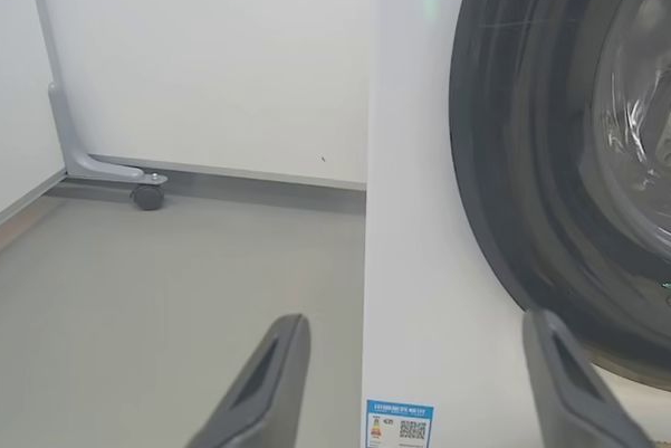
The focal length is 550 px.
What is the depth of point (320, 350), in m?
0.712
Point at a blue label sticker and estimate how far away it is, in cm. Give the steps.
Location: (398, 422)
Endpoints: (367, 434), (428, 441)
Apparent span = sqrt((428 - 367)**2 + (441 - 434)**2) = 61 px
Actual span ~ 5.5 cm
Distance from the camera = focal length * actual span / apparent span = 550 * 5.5 / 61 = 49.6 cm
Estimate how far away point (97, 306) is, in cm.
74.7
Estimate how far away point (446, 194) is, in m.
0.355
